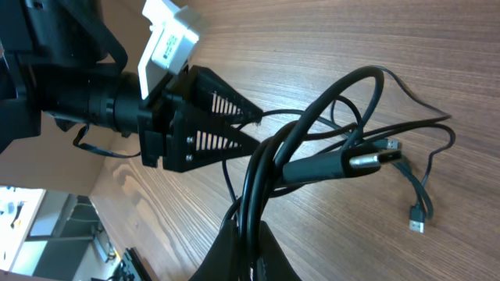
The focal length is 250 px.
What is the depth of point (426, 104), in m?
0.329
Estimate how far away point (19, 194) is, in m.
1.820
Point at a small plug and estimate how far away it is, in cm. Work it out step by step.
Location: (417, 211)
Endpoints: (416, 231), (418, 203)
Apparent span = sqrt((418 - 416)**2 + (231 - 203)**2) = 28 px
Physical span ~ 3.3 cm
Distance from the camera = focal length * physical span / apparent span = 250 * 3.3 / 28 = 29.5 cm
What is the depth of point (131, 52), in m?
0.862
